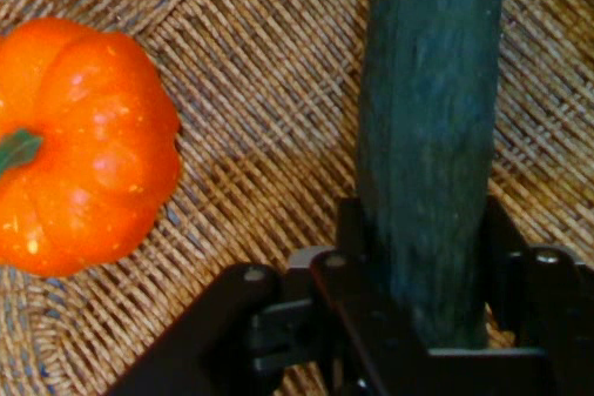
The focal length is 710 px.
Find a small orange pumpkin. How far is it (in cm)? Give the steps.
Position in the image: (51, 143)
Edges: (12, 33), (98, 263)
Span in pixels = sqrt((98 - 12)**2 + (263 - 33)**2) = 246 px
Actual span ~ 7.6 cm
Distance from the camera = focal length * actual span / span in pixels = 710 * 7.6 / 246 = 21.9 cm
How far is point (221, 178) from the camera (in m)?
0.251
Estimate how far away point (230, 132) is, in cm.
25.6
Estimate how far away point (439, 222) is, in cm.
16.2
